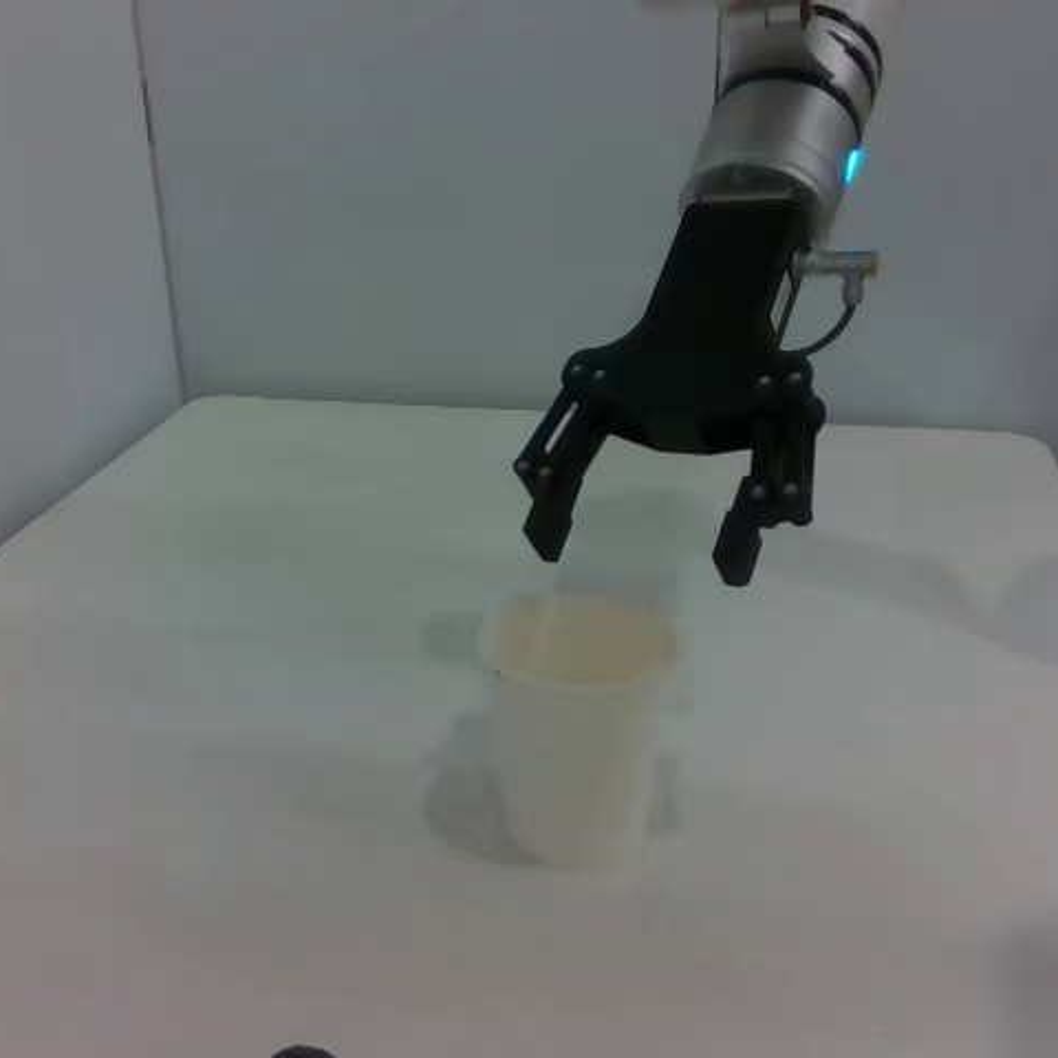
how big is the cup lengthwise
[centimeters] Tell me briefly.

Somewhere around 9.8 centimeters.

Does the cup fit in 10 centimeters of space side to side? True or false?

True.

